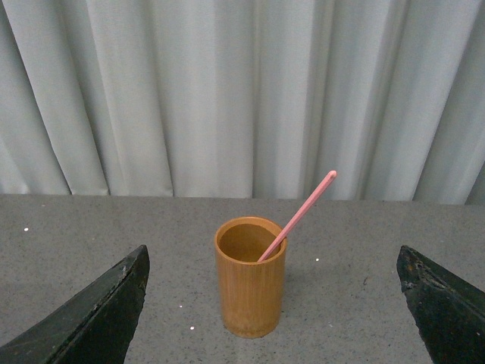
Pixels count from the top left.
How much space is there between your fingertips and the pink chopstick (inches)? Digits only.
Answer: 8
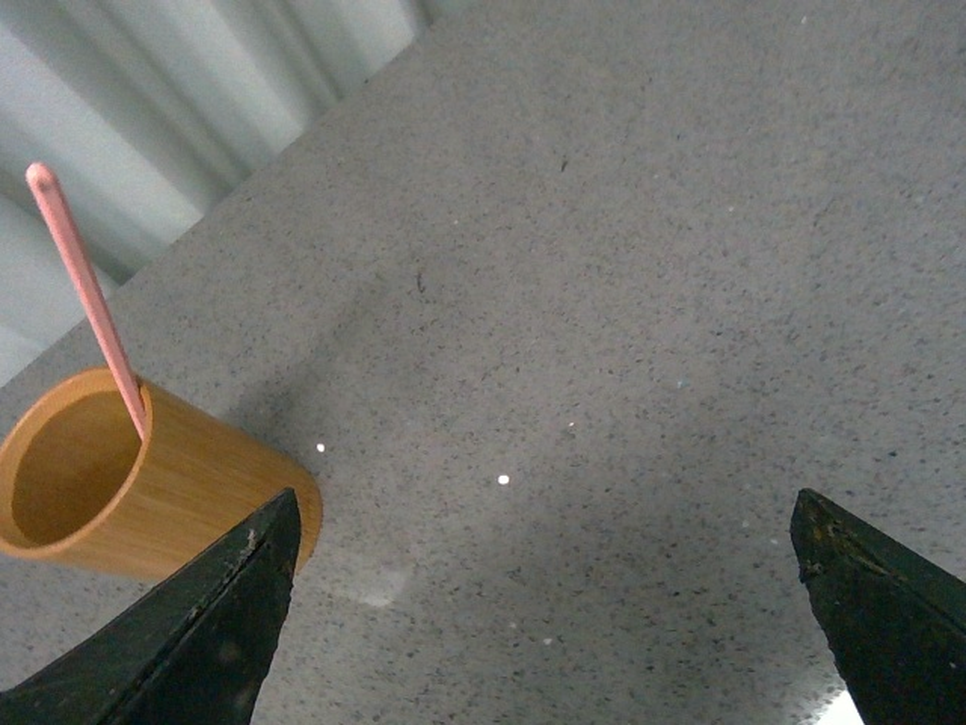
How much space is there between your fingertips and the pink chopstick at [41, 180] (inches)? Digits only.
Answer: 7
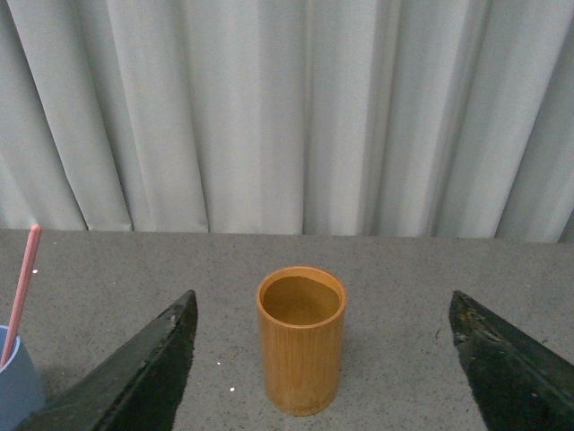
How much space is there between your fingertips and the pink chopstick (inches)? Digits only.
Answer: 12
